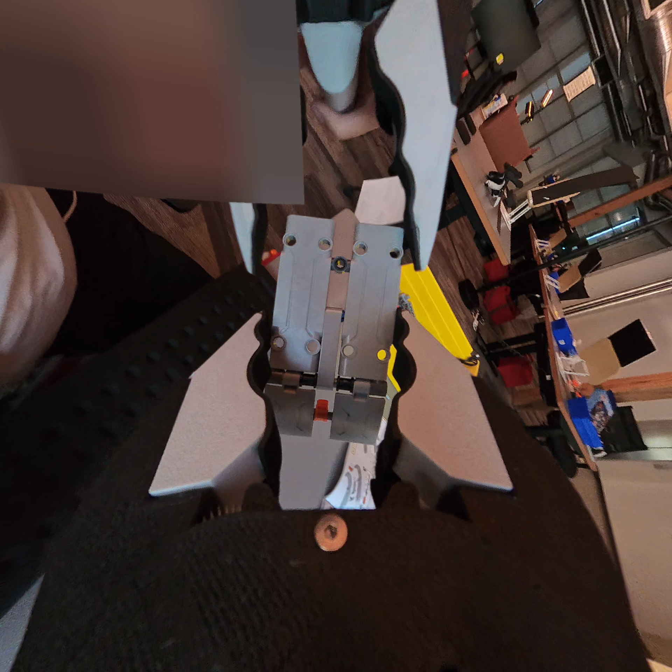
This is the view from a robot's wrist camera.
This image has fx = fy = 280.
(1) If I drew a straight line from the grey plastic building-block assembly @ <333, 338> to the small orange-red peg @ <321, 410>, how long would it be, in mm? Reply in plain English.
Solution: The segment joining the grey plastic building-block assembly @ <333, 338> and the small orange-red peg @ <321, 410> has a length of 37 mm.
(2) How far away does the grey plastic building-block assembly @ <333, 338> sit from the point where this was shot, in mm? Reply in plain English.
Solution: Looking through the camera, the grey plastic building-block assembly @ <333, 338> is about 131 mm away.
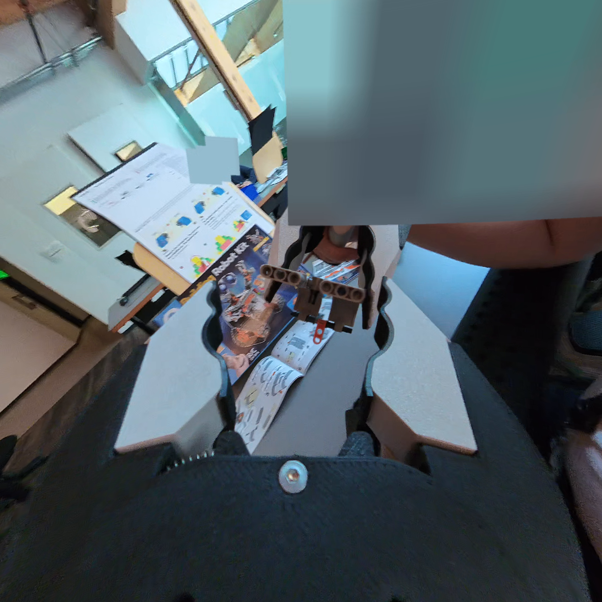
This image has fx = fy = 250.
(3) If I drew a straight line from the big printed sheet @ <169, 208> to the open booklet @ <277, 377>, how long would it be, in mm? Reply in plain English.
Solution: The segment joining the big printed sheet @ <169, 208> and the open booklet @ <277, 377> has a length of 495 mm.
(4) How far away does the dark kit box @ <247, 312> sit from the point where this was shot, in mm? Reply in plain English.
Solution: Looking through the camera, the dark kit box @ <247, 312> is about 568 mm away.
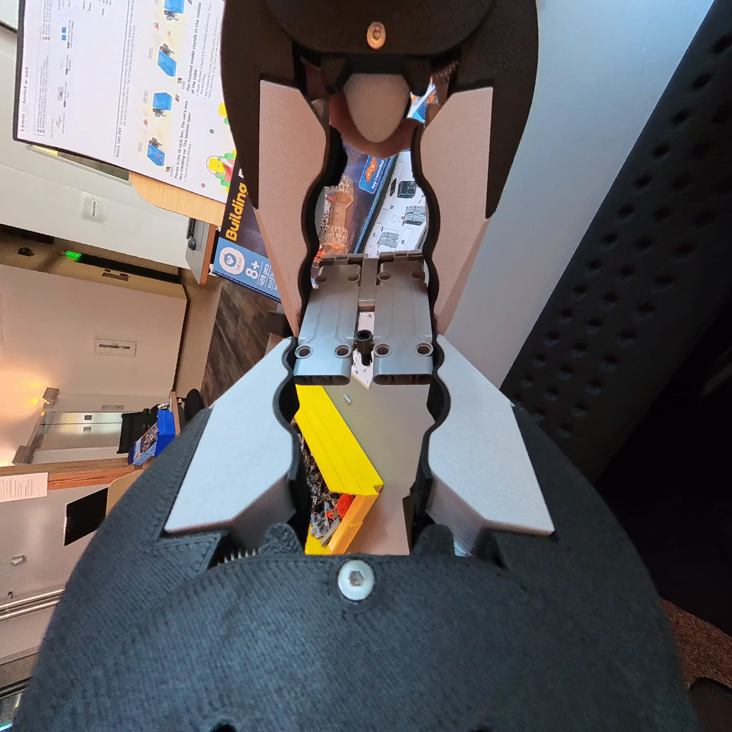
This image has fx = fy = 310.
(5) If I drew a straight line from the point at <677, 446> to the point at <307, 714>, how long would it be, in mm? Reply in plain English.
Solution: The segment joining the point at <677, 446> and the point at <307, 714> has a length of 413 mm.
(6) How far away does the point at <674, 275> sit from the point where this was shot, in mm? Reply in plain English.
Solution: Looking through the camera, the point at <674, 275> is about 215 mm away.
